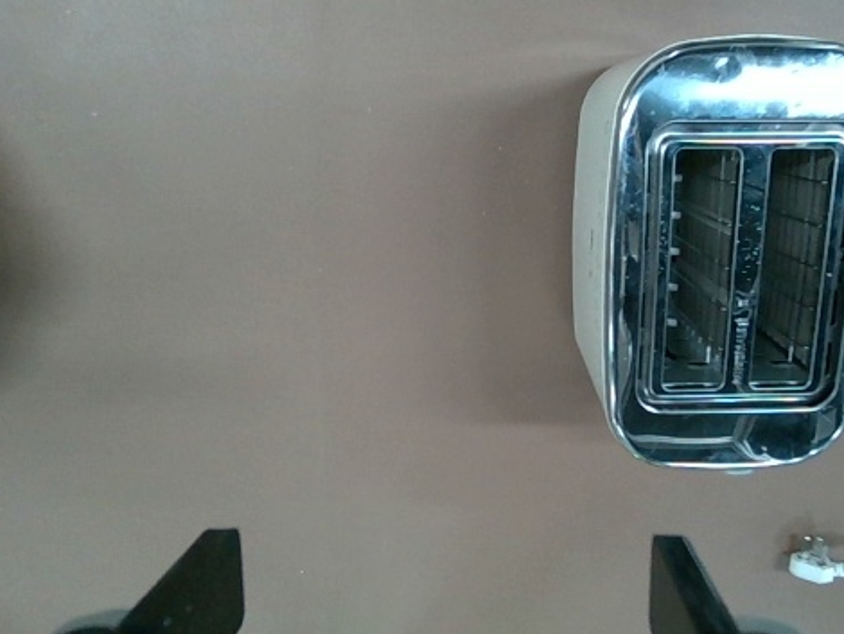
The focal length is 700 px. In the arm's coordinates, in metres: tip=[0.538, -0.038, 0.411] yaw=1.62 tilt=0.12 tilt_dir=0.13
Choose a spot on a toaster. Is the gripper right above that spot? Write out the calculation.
Toaster: pixel (738, 277)
Where the gripper would land: (475, 252)
Error right in the picture ~ 0.153 m
Error up in the picture ~ 0.012 m, after correcting for the viewing angle (in raw pixels, the point is below the landing spot)
Picture right, in the arm's axes = (cos(yaw), sin(yaw)) = (cos(1.62), sin(1.62)) = (-0.049, 0.999)
Picture up, in the arm's axes = (-sin(yaw), cos(yaw)) = (-0.999, -0.049)
Move = error right * picture right + error up * picture up = 0.153 * (-0.049, 0.999) + 0.012 * (-0.999, -0.049) = (-0.019, 0.152) m
Goal = tip + move = (0.538, -0.038) + (-0.019, 0.152) = (0.519, 0.114) m
Distance to move = sqrt((-0.019)**2 + 0.152**2) = 0.153 m
Lined up (within 0.02 m)? 0.153 >= 0.02, so no
